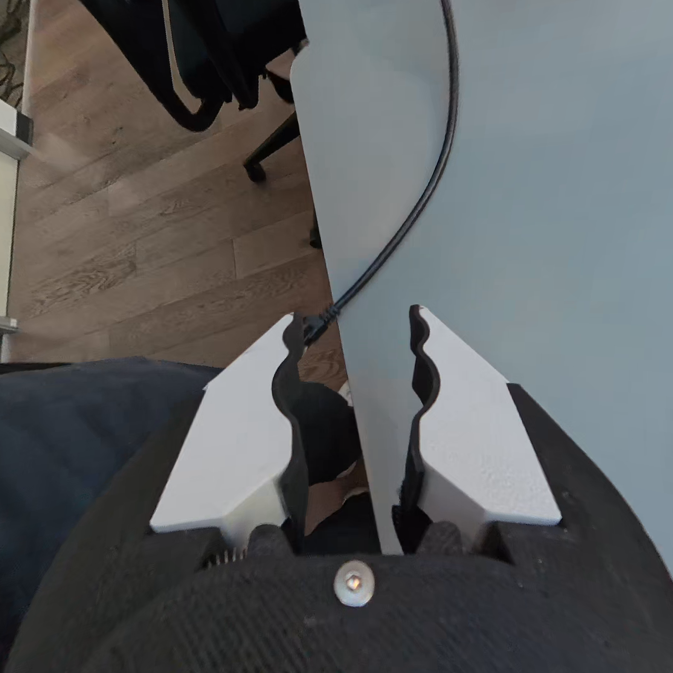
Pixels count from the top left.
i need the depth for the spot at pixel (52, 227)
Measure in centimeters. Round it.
171
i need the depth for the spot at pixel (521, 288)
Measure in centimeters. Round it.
19
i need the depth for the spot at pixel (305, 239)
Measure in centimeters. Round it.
117
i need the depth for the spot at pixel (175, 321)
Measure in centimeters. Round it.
130
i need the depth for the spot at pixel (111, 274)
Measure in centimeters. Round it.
149
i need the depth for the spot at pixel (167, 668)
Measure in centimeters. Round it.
4
